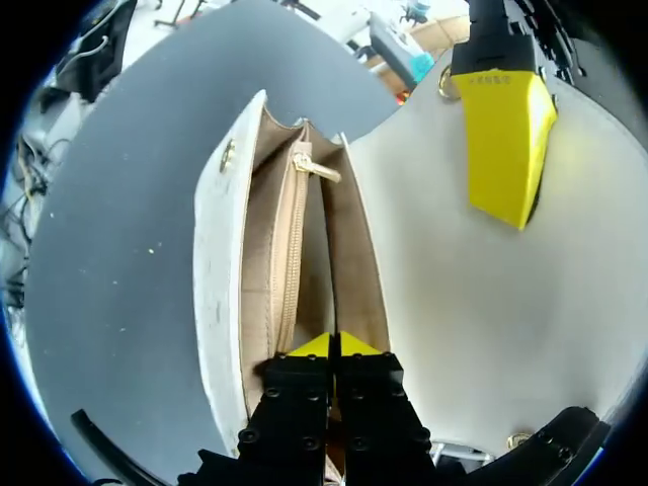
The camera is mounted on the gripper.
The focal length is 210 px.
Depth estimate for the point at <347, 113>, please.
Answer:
35.3 centimeters
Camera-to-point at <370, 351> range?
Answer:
8.6 centimeters
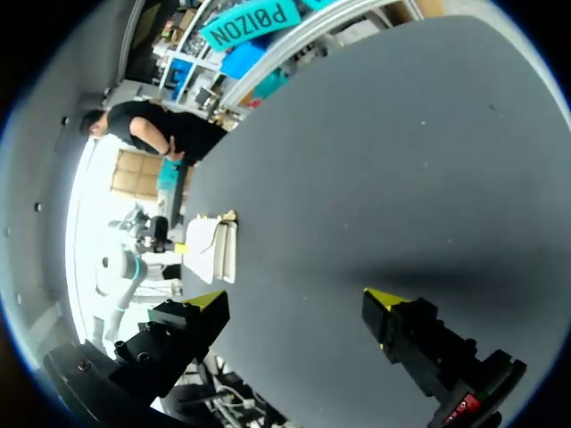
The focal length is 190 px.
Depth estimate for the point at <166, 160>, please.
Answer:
126.1 centimeters
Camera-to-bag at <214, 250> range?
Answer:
34.5 centimeters
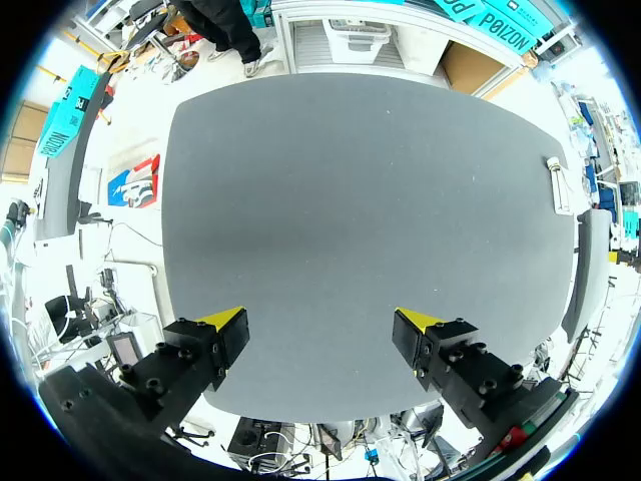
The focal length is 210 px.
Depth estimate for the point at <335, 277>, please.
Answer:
31.6 centimeters
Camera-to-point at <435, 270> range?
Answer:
31.6 centimeters
